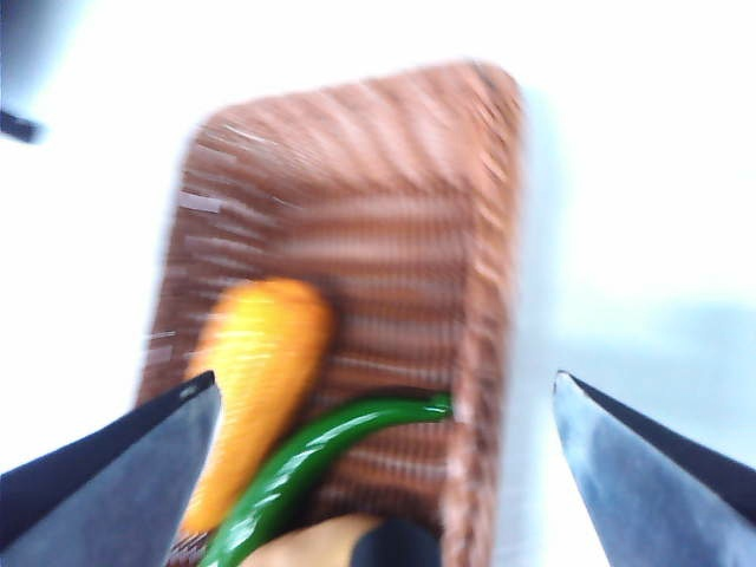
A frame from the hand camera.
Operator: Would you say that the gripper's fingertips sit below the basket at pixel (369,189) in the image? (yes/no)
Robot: Yes.
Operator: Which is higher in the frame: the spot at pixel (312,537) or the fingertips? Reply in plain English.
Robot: In the frame, the fingertips appear higher than the spot at pixel (312,537).
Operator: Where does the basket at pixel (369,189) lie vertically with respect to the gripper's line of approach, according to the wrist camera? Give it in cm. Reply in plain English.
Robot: Around 1.5 centimetres up, I think.
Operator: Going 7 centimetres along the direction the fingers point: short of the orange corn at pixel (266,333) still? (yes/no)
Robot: yes
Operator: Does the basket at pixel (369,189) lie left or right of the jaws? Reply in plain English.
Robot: The basket at pixel (369,189)? left.
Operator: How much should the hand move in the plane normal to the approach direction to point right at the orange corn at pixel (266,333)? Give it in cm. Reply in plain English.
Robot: Shift 5.6 centimetres to the left and 3.8 centimetres down.
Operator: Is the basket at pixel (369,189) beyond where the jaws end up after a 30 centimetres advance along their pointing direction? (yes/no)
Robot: no
